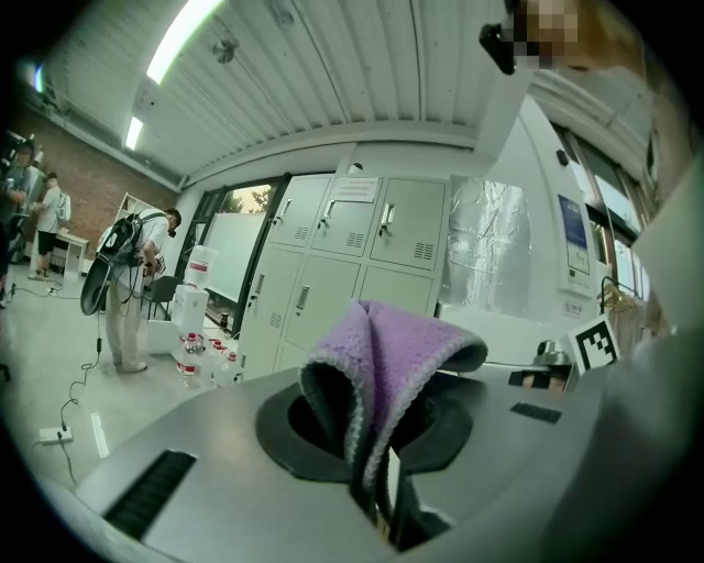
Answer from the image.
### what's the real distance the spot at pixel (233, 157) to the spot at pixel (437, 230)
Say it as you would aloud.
Three hundred ten centimetres.

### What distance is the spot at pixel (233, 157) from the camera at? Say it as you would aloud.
One hundred ninety centimetres.

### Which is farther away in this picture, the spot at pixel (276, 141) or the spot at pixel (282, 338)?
The spot at pixel (276, 141).

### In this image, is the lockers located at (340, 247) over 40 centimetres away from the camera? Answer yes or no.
Yes.

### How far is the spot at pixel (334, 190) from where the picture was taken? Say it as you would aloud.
Seventy-seven centimetres.

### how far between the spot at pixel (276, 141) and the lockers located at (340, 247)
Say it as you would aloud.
Two hundred eight centimetres.

